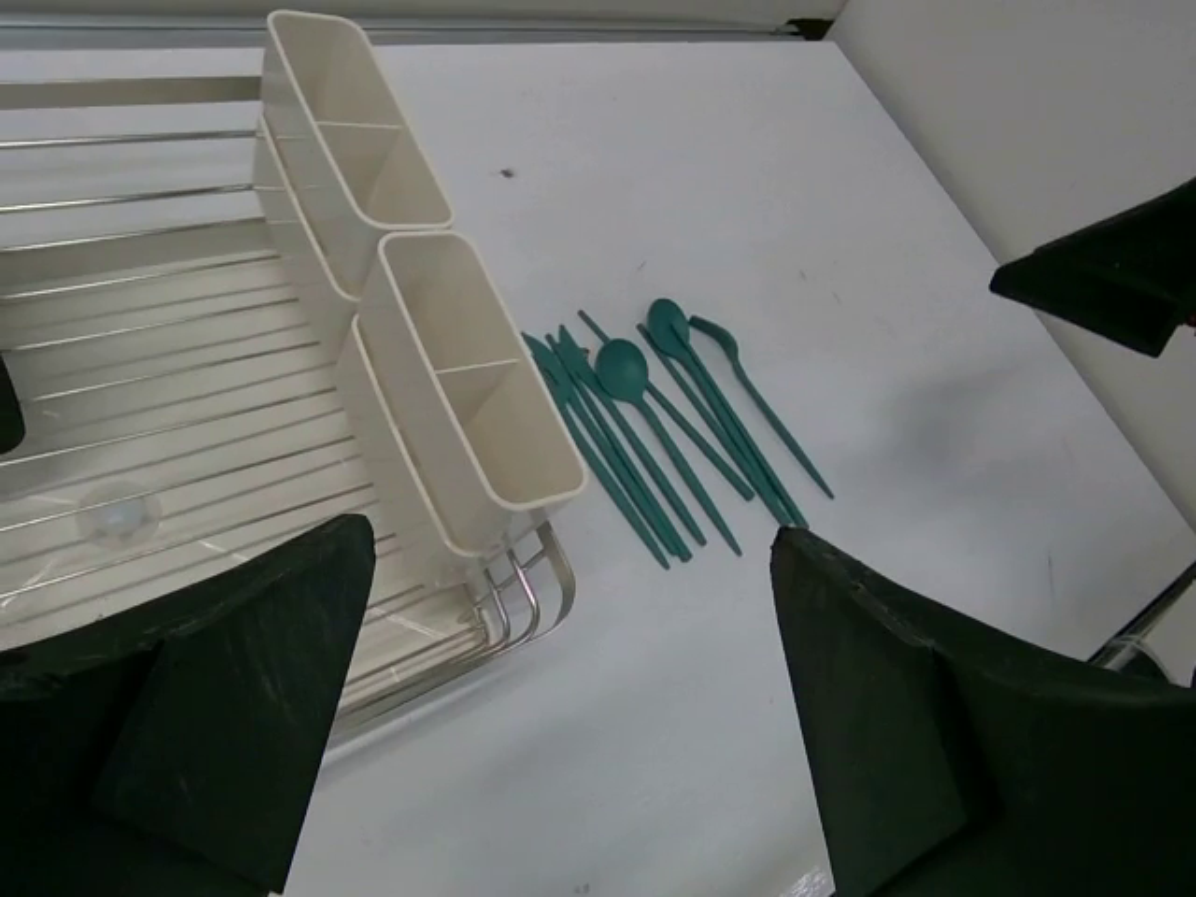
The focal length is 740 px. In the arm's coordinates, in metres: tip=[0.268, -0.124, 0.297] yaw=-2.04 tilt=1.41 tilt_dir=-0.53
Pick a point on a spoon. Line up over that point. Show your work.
Spoon: at (621, 365)
Going straight down, the gripper lands at: (389, 739)
Gap right in the picture ~ 0.124 m
Gap up in the picture ~ 0.260 m
Picture right, in the arm's axes = (cos(yaw), sin(yaw)) = (cos(-2.04), sin(-2.04)) = (-0.452, -0.892)
Picture up, in the arm's axes = (-sin(yaw), cos(yaw)) = (0.892, -0.452)
Move = gap right * picture right + gap up * picture up = 0.124 * (-0.452, -0.892) + 0.260 * (0.892, -0.452) = (0.176, -0.228) m
Goal = tip + move = (0.268, -0.124) + (0.176, -0.228) = (0.444, -0.352) m
Length of the move = sqrt(0.176**2 + (-0.228)**2) = 0.288 m
Lined up already (within 0.02 m)? 0.288 >= 0.02, so no
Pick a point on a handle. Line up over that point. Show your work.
Handle: at (649, 415)
Going straight down, the gripper lands at: (389, 739)
Gap right in the picture ~ 0.149 m
Gap up in the picture ~ 0.229 m
Picture right, in the arm's axes = (cos(yaw), sin(yaw)) = (cos(-2.04), sin(-2.04)) = (-0.452, -0.892)
Picture up, in the arm's axes = (-sin(yaw), cos(yaw)) = (0.892, -0.452)
Move = gap right * picture right + gap up * picture up = 0.149 * (-0.452, -0.892) + 0.229 * (0.892, -0.452) = (0.137, -0.236) m
Goal = tip + move = (0.268, -0.124) + (0.137, -0.236) = (0.405, -0.360) m
Length of the move = sqrt(0.137**2 + (-0.236)**2) = 0.273 m
Lined up already (within 0.02 m)? 0.273 >= 0.02, so no
